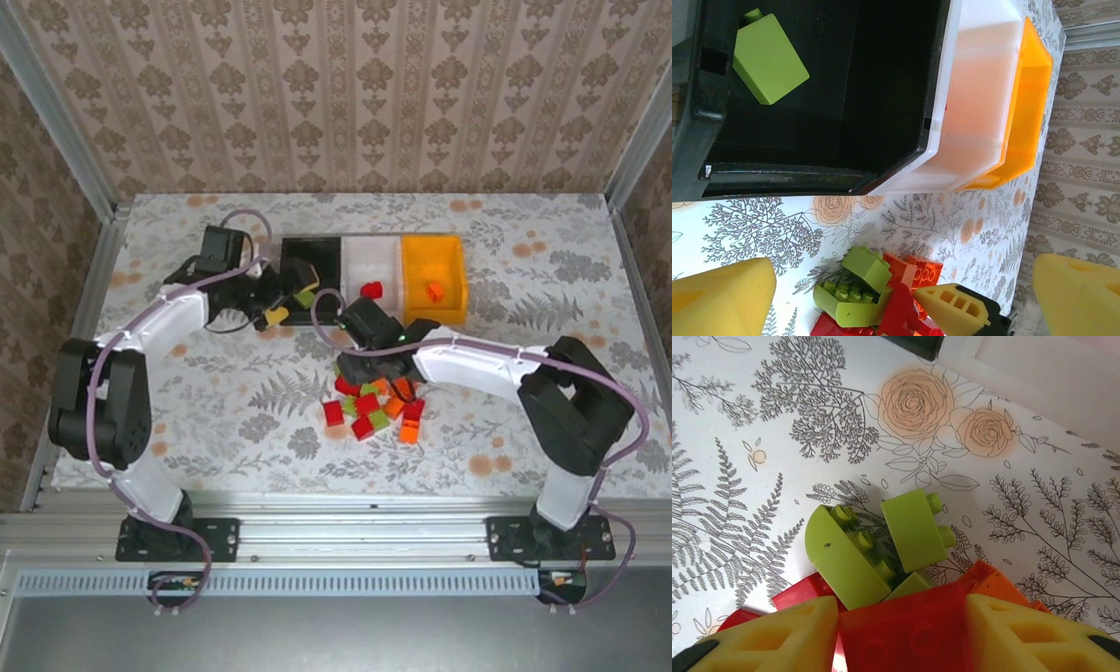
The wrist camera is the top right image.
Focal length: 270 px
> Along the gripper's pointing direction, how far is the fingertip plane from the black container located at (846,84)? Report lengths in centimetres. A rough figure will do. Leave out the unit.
14
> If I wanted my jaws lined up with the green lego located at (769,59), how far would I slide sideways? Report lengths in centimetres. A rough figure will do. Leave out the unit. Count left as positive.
7
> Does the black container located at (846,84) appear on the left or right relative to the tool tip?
left
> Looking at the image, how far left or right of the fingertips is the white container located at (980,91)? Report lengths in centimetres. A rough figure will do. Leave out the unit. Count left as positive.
-8
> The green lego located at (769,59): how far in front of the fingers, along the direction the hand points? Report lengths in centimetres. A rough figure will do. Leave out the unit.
9
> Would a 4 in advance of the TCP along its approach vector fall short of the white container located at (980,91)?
yes
